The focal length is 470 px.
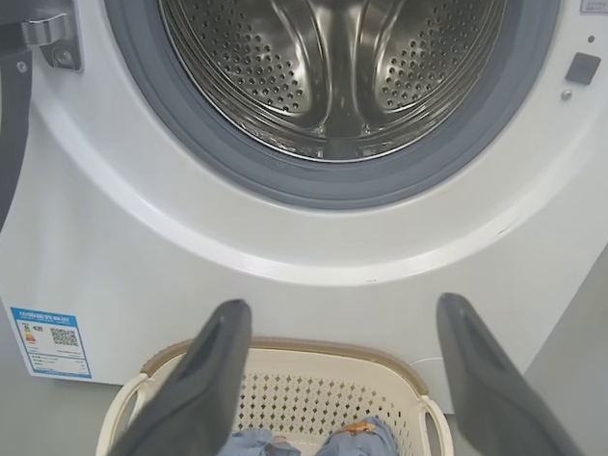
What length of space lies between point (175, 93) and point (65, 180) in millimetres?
122

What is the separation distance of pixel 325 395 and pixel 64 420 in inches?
11.30

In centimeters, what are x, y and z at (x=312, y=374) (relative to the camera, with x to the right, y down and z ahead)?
(1.0, 16.0, 52.2)

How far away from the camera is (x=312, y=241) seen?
0.458m

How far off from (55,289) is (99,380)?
0.440 feet

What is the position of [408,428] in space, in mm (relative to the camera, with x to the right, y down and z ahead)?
(106, 206, 482)

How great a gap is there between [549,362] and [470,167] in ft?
1.515

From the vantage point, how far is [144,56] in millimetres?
366

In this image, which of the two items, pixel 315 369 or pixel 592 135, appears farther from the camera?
pixel 315 369

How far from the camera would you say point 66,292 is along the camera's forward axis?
486 mm

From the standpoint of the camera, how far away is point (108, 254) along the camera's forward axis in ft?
1.506

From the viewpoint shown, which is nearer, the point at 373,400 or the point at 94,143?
the point at 94,143

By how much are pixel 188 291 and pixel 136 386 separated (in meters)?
0.095

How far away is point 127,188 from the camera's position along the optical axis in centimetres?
43.1

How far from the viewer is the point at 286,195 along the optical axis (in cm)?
43.3

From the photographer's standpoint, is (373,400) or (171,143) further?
(373,400)

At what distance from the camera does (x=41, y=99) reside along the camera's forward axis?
37.9cm

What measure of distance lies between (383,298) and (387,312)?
0.069ft

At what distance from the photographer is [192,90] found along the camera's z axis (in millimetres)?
396

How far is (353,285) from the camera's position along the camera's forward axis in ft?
1.534

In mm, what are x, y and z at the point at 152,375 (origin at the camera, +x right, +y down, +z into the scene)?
(-139, 137, 459)
